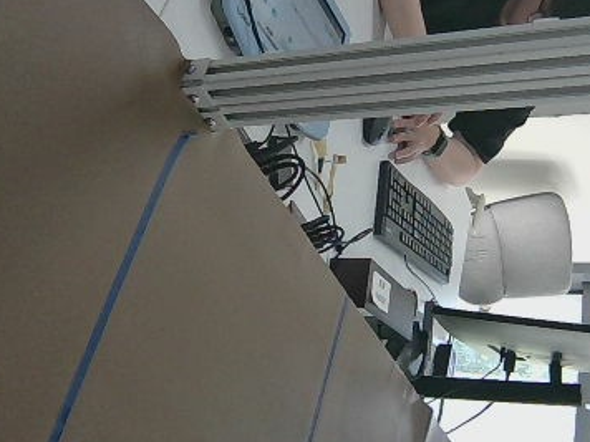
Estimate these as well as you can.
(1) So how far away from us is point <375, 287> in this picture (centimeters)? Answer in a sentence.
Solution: Relative to the camera, point <375, 287> sits at a depth of 119.5 centimeters.
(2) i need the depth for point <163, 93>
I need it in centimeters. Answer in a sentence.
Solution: In this image, the depth of point <163, 93> is roughly 66.3 centimeters.
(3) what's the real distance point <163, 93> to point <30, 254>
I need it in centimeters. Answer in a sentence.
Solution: The 3D distance between point <163, 93> and point <30, 254> comes to 19.7 centimeters.
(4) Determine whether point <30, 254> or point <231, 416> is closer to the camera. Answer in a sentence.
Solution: Comparing how far point <30, 254> and point <231, 416> are from the camera, the nearer is point <30, 254>.
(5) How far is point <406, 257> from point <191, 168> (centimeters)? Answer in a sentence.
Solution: distance from point <406, 257> to point <191, 168> is roughly 86.0 centimeters
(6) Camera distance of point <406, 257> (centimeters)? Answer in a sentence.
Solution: The camera is separated from point <406, 257> by 149.3 centimeters.
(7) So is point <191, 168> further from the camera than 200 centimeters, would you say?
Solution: no
